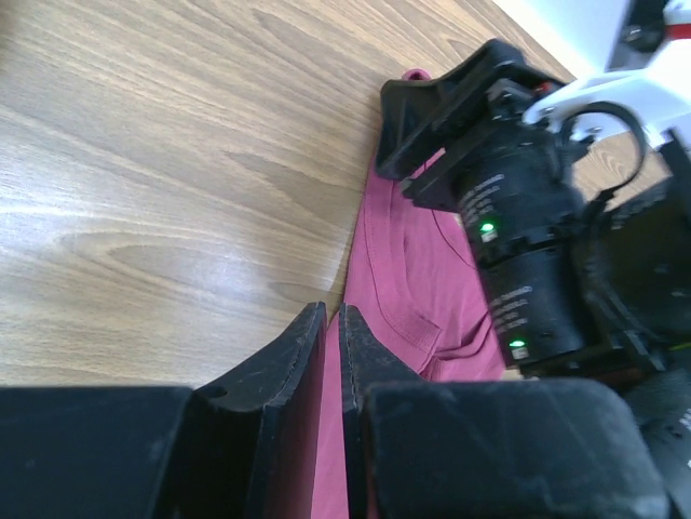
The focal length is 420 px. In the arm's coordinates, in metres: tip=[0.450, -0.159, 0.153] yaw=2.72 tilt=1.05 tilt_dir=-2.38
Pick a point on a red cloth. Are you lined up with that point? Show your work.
Red cloth: pixel (416, 271)
Going straight down, the gripper lands at: (220, 300)
Error right in the picture ≈ 0.159 m
Error up in the picture ≈ 0.019 m
Picture right, in the arm's axes = (cos(yaw), sin(yaw)) = (cos(2.72), sin(2.72)) = (-0.912, 0.409)
Picture up, in the arm's axes = (-sin(yaw), cos(yaw)) = (-0.409, -0.912)
Move = error right · picture right + error up · picture up = 0.159 · (-0.912, 0.409) + 0.019 · (-0.409, -0.912) = (-0.153, 0.048) m
New position = tip + move = (0.450, -0.159) + (-0.153, 0.048) = (0.297, -0.111) m
Length of the move = √((-0.153)² + 0.048²) = 0.160 m
Lined up (within 0.02 m)? 0.160 ≥ 0.02, so no
